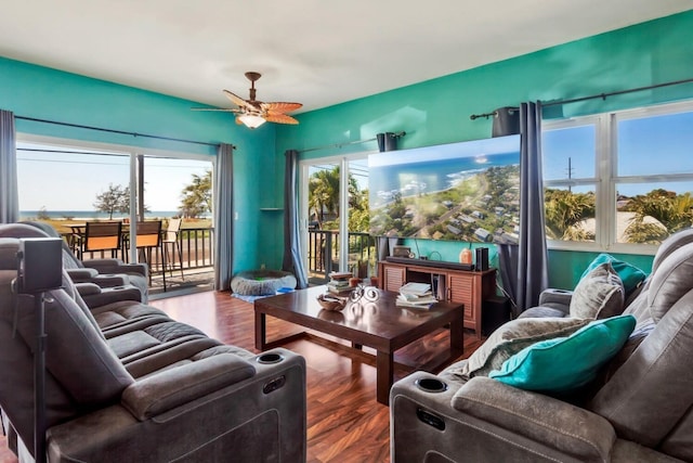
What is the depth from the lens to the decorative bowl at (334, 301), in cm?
272.3
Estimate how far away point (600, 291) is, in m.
1.69
